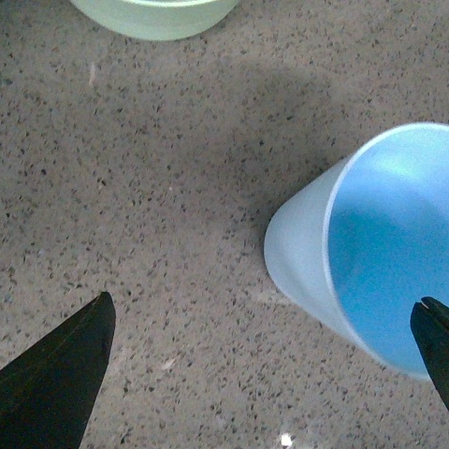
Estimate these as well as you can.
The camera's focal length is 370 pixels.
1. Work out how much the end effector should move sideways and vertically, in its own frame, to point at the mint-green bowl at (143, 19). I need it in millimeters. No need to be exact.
43 to the left, 68 up
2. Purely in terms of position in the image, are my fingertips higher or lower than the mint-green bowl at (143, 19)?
lower
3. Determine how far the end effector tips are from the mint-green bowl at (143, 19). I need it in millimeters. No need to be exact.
128
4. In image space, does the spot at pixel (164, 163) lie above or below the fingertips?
above
